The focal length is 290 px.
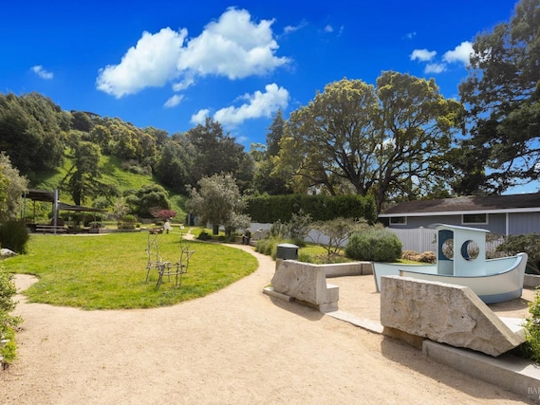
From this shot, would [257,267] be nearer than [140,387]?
No

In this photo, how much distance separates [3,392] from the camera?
2.89m

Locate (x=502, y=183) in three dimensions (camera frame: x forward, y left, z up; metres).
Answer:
(21.97, -16.67, 1.37)

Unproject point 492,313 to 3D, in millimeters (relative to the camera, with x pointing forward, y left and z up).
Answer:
(3676, -2667, -1337)

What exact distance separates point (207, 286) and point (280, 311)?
7.52 feet

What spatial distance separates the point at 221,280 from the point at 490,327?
20.2ft

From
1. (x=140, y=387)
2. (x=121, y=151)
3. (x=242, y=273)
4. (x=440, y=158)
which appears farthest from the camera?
(x=121, y=151)

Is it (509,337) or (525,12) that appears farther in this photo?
(525,12)

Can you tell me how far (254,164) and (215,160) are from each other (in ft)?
20.1

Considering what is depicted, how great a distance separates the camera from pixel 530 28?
18.4 meters

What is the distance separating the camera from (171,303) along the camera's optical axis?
237 inches

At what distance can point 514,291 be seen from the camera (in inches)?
288

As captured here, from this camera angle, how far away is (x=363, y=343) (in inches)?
179

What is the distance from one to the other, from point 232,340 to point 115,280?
505 centimetres

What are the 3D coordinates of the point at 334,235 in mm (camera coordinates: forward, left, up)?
(12707, -2727, -1414)

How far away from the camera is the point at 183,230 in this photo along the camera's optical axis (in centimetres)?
3077

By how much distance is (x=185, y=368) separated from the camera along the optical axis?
3.48 m

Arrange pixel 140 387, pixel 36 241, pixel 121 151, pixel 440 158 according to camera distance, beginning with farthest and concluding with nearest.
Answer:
pixel 121 151 → pixel 440 158 → pixel 36 241 → pixel 140 387

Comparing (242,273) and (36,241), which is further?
(36,241)

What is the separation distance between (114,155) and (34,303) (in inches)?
2362

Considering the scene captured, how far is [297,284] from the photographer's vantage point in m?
6.39

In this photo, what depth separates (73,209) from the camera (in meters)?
25.0

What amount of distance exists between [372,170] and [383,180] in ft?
4.61
